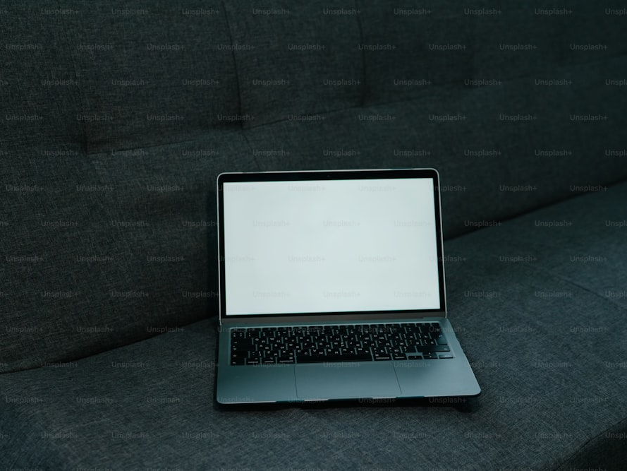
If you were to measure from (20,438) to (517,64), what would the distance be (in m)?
1.35

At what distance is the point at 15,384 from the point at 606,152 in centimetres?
151

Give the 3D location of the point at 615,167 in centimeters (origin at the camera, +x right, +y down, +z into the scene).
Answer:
(80, -18, 180)

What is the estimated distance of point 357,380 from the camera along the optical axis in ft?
3.23

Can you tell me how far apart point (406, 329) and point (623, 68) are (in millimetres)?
1155

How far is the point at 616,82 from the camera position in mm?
1802

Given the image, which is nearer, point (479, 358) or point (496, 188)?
point (479, 358)

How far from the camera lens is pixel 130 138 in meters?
1.15

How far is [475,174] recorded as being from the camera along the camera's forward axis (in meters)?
1.55

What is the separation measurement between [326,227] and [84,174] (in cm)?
41

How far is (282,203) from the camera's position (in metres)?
1.17

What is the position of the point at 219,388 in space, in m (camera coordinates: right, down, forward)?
(-0.14, 0.22, 0.97)

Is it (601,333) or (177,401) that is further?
(601,333)

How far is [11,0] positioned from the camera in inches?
41.0

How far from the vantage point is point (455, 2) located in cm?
154

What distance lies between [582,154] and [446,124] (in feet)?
1.44

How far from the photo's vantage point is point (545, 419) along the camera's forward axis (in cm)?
96

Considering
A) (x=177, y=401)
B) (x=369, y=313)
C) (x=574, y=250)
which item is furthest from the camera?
(x=574, y=250)

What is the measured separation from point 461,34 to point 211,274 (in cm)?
81

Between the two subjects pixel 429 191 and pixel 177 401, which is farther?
pixel 429 191

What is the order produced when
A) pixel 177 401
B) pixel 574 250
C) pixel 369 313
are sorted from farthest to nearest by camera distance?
pixel 574 250, pixel 369 313, pixel 177 401

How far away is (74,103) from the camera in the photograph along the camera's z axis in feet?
3.59

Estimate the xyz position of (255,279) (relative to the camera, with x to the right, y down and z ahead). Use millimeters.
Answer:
(-99, 74, 1147)
